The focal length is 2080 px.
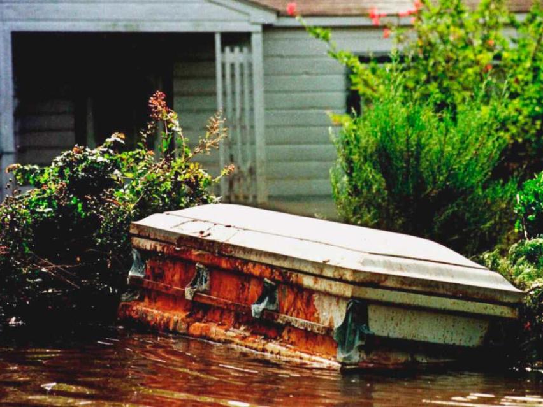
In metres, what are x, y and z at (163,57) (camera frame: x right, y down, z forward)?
(-1.57, -2.13, 30.22)

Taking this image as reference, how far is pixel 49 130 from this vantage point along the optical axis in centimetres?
2990

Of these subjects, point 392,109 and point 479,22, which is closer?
point 392,109

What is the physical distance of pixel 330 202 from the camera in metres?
27.9

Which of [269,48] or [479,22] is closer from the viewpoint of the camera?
[479,22]

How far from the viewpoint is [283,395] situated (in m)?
11.0

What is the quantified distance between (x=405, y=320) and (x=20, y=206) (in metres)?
4.81

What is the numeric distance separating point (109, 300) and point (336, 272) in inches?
199

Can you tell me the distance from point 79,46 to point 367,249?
743 inches

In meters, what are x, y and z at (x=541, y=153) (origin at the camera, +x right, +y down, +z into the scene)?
(2.89, -0.54, 22.31)

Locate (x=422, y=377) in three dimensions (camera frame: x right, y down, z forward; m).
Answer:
(0.86, 1.00, 11.93)

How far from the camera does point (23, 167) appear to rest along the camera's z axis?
16565 mm

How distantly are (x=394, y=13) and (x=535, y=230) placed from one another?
1245 centimetres

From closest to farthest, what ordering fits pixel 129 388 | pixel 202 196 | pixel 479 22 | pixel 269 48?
pixel 129 388, pixel 202 196, pixel 479 22, pixel 269 48

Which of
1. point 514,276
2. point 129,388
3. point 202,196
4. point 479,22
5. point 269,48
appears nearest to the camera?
point 129,388

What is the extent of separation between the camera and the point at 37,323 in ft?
52.0

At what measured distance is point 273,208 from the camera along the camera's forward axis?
26.4 meters

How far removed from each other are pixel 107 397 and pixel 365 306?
73.0 inches

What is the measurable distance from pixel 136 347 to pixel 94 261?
2.83 meters

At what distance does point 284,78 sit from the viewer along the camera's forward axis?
95.6ft

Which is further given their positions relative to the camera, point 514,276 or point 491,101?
point 491,101

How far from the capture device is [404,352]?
12.3m

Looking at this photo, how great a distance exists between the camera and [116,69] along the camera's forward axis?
31.3m
